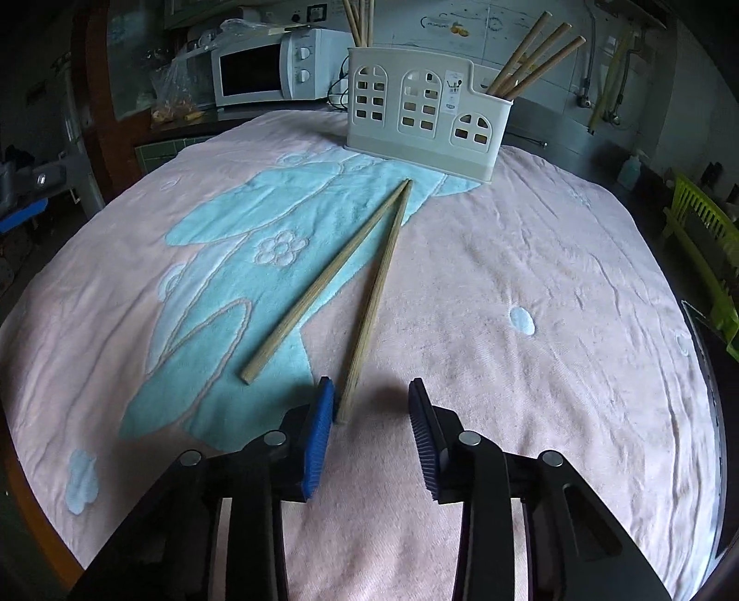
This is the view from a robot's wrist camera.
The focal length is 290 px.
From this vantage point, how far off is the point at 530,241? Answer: about 0.218 meters
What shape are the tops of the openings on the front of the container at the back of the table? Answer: Arched
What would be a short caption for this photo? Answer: Gripper facing chopsticks on a table
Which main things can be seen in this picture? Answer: There are wooden sticks, a light-colored holder with more sticks, a microwave, a pink and blue cloth, a green rack and a black gripper.
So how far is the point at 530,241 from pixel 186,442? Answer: about 0.287 meters
